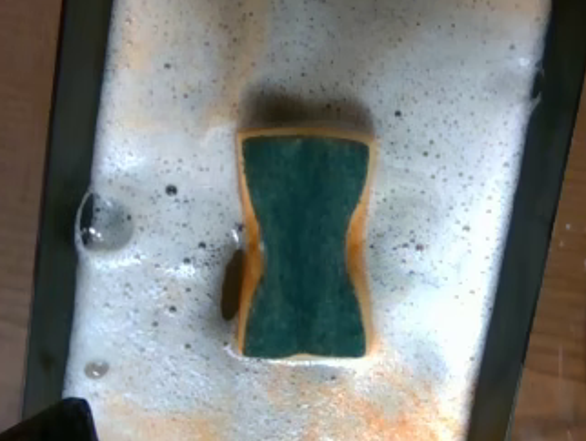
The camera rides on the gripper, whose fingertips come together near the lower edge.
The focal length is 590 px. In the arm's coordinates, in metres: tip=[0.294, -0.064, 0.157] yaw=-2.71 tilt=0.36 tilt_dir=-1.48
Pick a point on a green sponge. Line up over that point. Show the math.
Green sponge: at (303, 241)
Spot straight below the gripper: (313, 271)
Gap right in the image ≈ -0.004 m
Gap up in the image ≈ 0.012 m
Image right, in the arm's axes = (cos(yaw), sin(yaw)) = (cos(-2.71), sin(-2.71)) = (-0.908, -0.418)
Image up, in the arm's axes = (-sin(yaw), cos(yaw)) = (0.418, -0.908)
Move = gap right * image right + gap up * image up = -0.004 * (-0.908, -0.418) + 0.012 * (0.418, -0.908) = (0.009, -0.009) m
New position = tip + move = (0.294, -0.064) + (0.009, -0.009) = (0.303, -0.073) m
Distance to move = sqrt(0.009^2 + (-0.009)^2) = 0.013 m
Lined up before moving (within 0.02 m)? 0.013 < 0.02, so yes
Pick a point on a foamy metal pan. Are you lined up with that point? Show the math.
Foamy metal pan: at (55, 168)
Spot straight below the gripper: (313, 271)
Gap right in the image ≈ -0.102 m
Gap up in the image ≈ 0.038 m
Image right, in the arm's axes = (cos(yaw), sin(yaw)) = (cos(-2.71), sin(-2.71)) = (-0.908, -0.418)
Image up, in the arm's axes = (-sin(yaw), cos(yaw)) = (0.418, -0.908)
Move = gap right * image right + gap up * image up = -0.102 * (-0.908, -0.418) + 0.038 * (0.418, -0.908) = (0.108, 0.008) m
New position = tip + move = (0.294, -0.064) + (0.108, 0.008) = (0.402, -0.056) m
Distance to move = sqrt(0.108^2 + 0.008^2) = 0.108 m
Lined up (within 0.02 m)? 0.108 >= 0.02, so no
